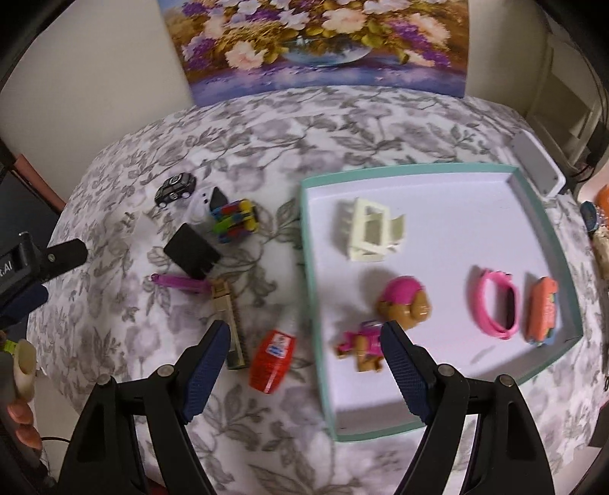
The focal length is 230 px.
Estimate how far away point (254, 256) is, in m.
0.230
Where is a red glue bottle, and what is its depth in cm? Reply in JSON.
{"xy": [272, 360], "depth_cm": 16.8}
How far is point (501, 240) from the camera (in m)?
0.186
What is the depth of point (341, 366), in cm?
17.3
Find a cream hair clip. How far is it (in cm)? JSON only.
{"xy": [371, 232], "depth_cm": 19.0}
